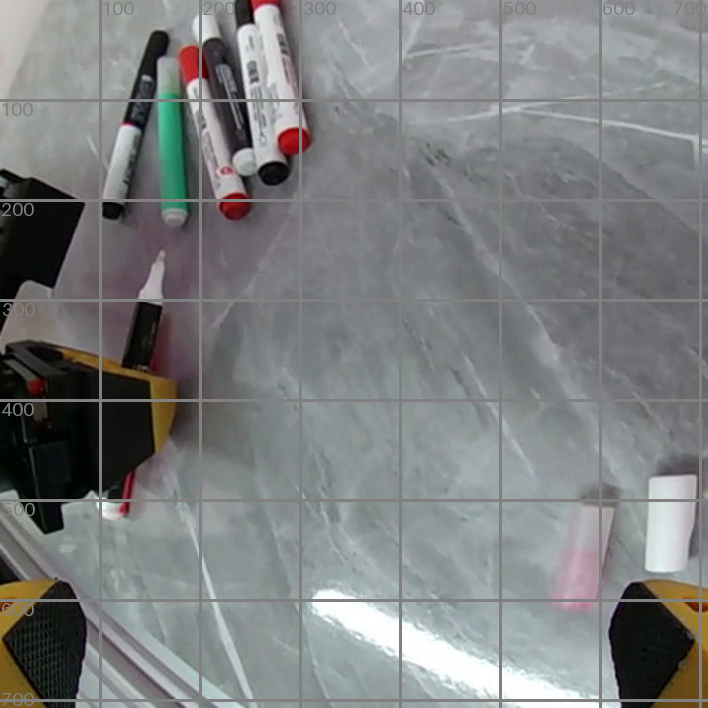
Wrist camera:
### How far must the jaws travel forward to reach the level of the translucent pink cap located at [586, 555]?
73 mm

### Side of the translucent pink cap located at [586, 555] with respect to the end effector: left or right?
right

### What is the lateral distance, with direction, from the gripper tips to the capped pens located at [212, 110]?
left: 79 mm

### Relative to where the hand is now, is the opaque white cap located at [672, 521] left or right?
right

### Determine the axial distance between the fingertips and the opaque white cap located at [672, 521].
65 mm

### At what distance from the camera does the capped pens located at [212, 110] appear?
347 mm

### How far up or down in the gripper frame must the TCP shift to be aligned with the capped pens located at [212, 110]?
up: 29 mm

